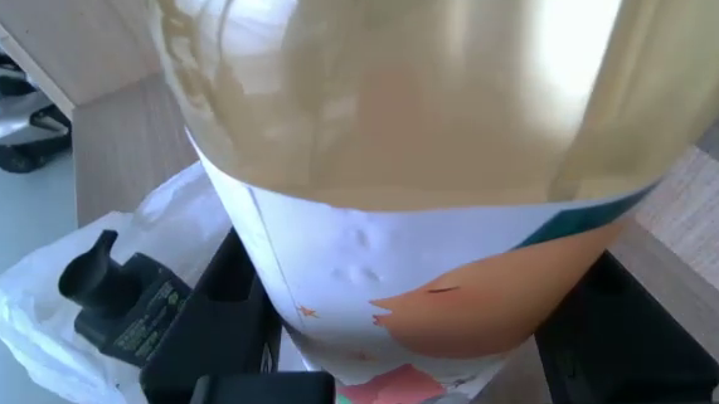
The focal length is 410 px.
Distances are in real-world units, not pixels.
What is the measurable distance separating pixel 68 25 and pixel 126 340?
445 mm

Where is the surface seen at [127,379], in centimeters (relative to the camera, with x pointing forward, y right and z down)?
(23.5, -13.3, 10.2)

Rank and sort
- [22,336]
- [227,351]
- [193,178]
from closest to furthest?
[227,351], [22,336], [193,178]

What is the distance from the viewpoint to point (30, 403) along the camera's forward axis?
1.064 meters

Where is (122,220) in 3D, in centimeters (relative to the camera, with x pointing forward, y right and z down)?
(34.5, -19.9, 1.6)

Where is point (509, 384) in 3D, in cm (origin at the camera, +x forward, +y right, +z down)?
(28.6, 10.4, 12.7)

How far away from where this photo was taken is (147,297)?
10.62 inches

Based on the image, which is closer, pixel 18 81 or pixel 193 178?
pixel 193 178

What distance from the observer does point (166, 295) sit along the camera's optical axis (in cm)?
27.6

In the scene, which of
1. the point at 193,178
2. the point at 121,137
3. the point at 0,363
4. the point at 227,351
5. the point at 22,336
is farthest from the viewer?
the point at 0,363

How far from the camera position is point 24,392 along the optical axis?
42.68 inches

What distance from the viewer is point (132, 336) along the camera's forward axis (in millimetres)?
262

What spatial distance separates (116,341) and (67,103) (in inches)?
18.06

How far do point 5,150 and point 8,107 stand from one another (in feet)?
0.501

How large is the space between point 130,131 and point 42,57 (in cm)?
14.5

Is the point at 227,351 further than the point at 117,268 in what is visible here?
No

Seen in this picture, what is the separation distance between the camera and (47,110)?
4.449ft

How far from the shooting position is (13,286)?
27.5cm

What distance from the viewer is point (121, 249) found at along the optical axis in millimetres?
338

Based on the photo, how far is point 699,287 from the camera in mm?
295

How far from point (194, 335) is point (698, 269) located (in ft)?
1.130

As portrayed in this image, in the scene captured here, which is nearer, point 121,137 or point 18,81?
point 121,137

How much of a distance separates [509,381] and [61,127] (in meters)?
1.642
